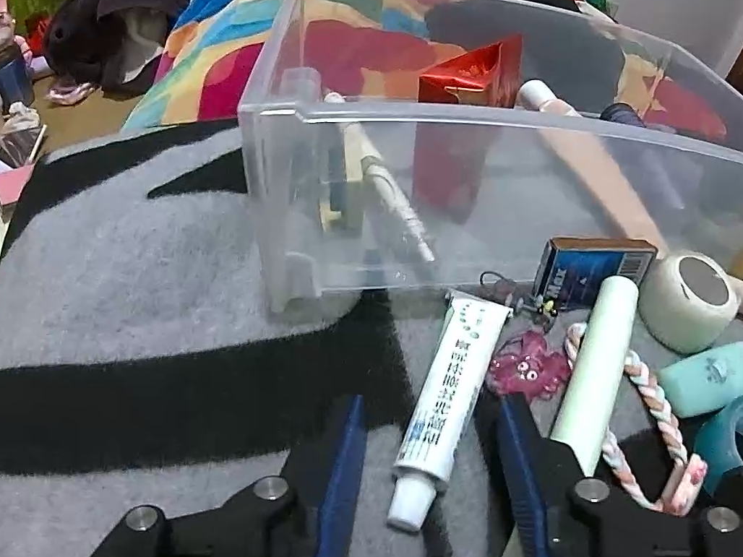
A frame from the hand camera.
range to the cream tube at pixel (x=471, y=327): 14.1 cm
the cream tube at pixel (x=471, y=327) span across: 1.4 cm
